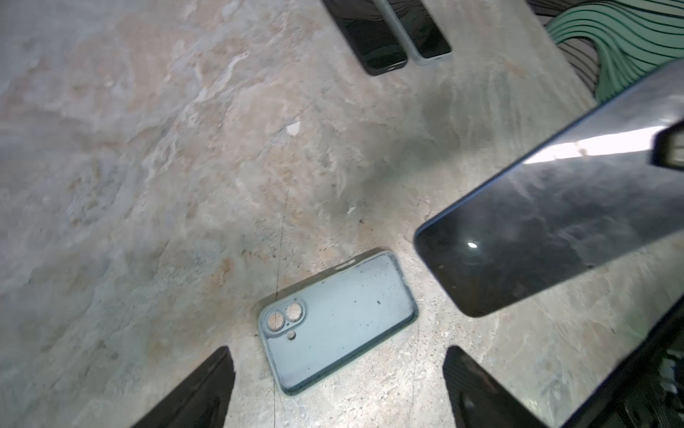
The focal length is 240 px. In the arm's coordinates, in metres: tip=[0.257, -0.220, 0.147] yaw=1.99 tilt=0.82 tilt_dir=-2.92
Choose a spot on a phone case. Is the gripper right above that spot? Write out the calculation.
Phone case: at (357, 305)
Going straight down, the gripper lands at: (303, 332)
Gap right in the picture ≈ 0.053 m
Gap up in the picture ≈ 0.021 m
Picture right, in the arm's axes = (cos(yaw), sin(yaw)) = (cos(1.99), sin(1.99)) = (-0.407, 0.913)
Picture up, in the arm's axes = (-sin(yaw), cos(yaw)) = (-0.913, -0.407)
Move = gap right × picture right + gap up × picture up = 0.053 × (-0.407, 0.913) + 0.021 × (-0.913, -0.407) = (-0.041, 0.040) m
Target = tip + move = (0.257, -0.220) + (-0.041, 0.040) = (0.216, -0.180) m
Distance to move = √((-0.041)² + 0.040²) = 0.057 m
Lined up (within 0.02 m)? 0.057 ≥ 0.02, so no
